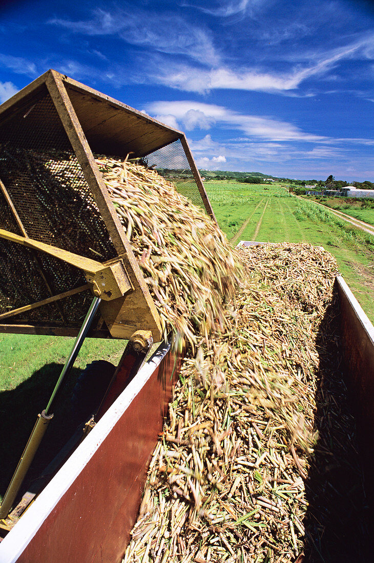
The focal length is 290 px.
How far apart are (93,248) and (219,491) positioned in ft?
5.93

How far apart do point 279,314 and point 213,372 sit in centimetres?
137

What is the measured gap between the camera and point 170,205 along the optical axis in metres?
2.83

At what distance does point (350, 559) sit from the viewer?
183cm

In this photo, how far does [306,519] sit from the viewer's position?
193 centimetres

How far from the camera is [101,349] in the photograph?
489cm

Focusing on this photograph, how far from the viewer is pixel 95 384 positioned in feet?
9.30

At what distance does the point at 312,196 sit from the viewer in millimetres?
69938

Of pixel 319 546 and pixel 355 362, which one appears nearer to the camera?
pixel 319 546

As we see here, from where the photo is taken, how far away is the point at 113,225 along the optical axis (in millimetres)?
1831

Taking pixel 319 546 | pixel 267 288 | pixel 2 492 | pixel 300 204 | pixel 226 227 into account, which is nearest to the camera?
pixel 319 546

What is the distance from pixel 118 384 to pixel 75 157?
1.62m

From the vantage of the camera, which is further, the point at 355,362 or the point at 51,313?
the point at 355,362

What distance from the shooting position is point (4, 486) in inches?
107

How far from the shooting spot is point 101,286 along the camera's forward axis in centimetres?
179

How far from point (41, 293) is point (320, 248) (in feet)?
16.1

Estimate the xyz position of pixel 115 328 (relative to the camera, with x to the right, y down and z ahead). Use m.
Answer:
(-0.49, 0.32, 2.00)

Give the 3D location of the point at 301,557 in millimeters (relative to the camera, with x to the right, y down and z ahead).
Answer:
(697, 1679, 1792)

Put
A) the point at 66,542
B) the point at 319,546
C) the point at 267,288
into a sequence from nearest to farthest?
1. the point at 66,542
2. the point at 319,546
3. the point at 267,288

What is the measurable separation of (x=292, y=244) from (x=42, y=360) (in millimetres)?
4733

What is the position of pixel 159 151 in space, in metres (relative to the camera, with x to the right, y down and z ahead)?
(-0.33, -1.52, 3.44)

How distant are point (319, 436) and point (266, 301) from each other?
1451 mm

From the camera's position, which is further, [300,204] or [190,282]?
[300,204]
